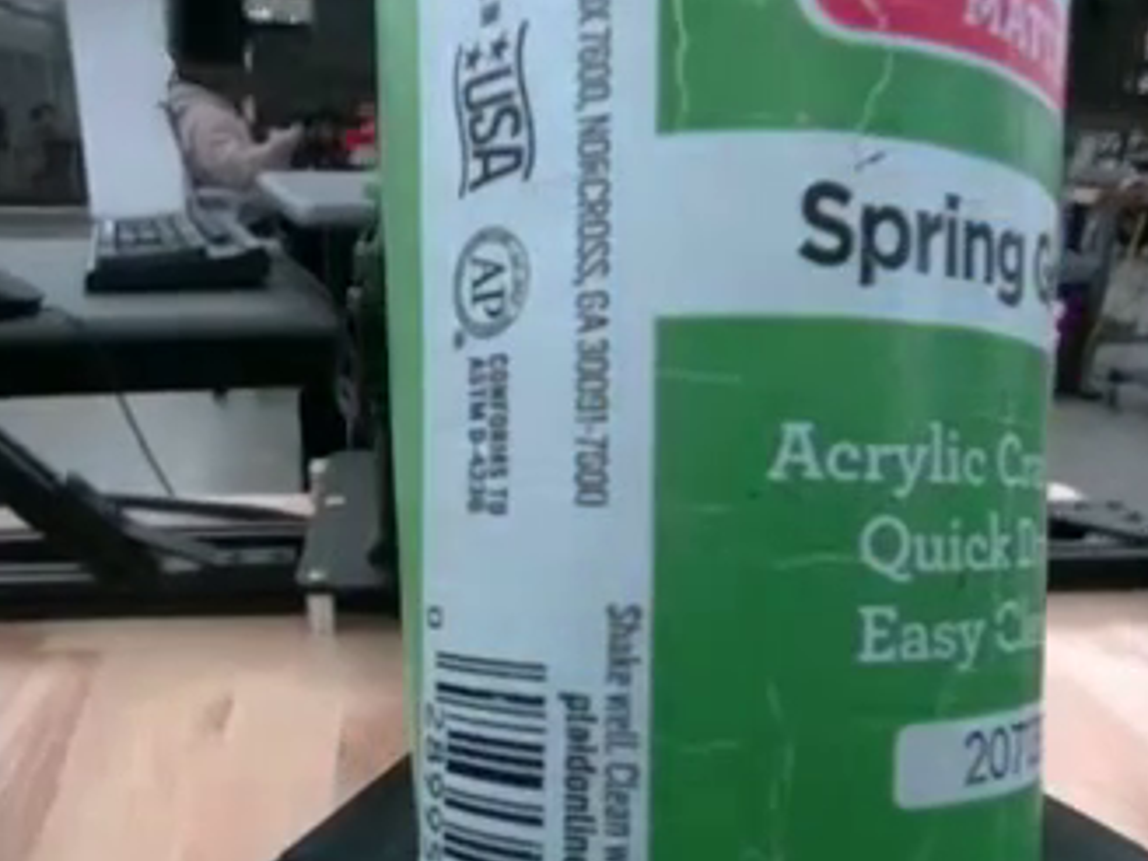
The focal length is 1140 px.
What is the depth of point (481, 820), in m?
0.067
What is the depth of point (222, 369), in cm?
92.1
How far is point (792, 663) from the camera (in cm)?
6.2
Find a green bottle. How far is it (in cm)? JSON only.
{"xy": [722, 131], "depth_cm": 5.9}
